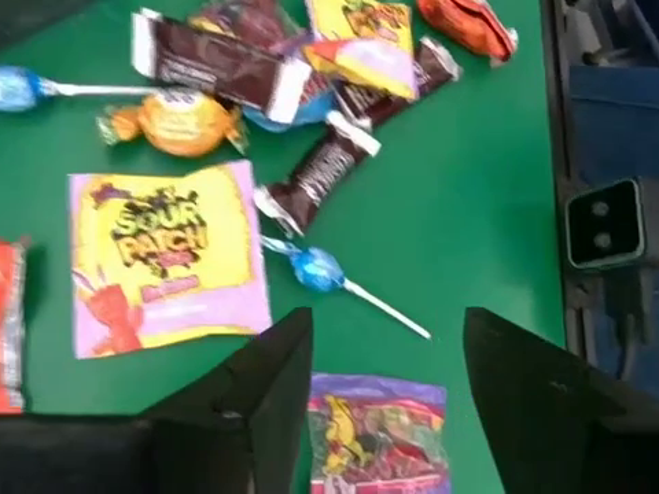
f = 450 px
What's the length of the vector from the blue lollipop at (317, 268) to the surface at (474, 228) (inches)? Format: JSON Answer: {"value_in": 4}
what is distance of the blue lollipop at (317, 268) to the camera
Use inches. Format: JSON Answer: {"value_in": 8}
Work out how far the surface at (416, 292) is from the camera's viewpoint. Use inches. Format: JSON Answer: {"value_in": 9}
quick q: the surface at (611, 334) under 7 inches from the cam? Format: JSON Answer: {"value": false}
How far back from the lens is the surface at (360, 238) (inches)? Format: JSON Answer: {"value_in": 9}
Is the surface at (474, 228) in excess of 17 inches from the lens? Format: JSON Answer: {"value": false}
